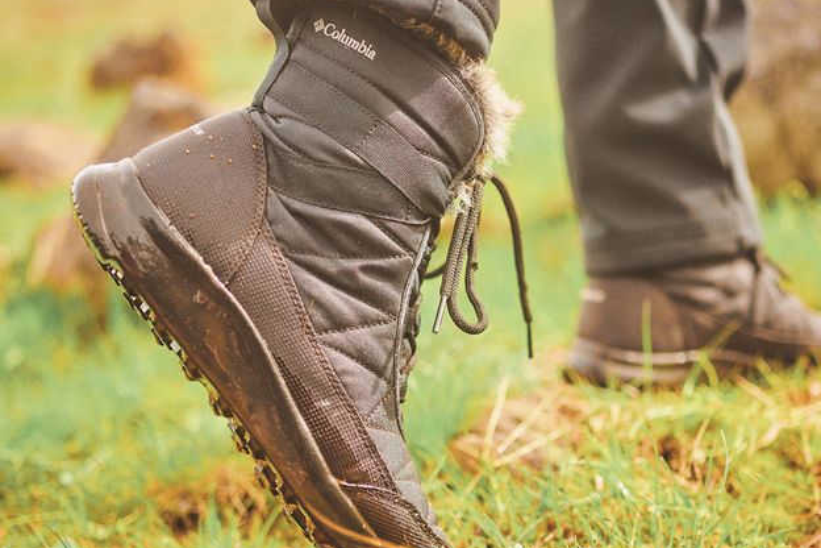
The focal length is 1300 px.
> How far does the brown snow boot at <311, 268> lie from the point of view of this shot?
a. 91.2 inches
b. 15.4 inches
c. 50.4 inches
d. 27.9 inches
d
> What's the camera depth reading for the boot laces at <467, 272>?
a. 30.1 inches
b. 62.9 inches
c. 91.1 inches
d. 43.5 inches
a
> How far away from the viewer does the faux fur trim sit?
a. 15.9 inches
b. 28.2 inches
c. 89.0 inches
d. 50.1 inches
b
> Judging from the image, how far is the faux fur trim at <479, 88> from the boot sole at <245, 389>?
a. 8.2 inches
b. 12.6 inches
a
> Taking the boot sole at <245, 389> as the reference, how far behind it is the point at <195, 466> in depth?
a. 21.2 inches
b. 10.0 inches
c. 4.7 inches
b
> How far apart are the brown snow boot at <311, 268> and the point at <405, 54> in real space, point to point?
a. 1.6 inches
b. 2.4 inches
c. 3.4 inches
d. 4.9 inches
d
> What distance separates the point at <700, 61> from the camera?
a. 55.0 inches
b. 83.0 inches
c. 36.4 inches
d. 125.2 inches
c
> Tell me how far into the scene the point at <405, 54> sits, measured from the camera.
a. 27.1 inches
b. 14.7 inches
a
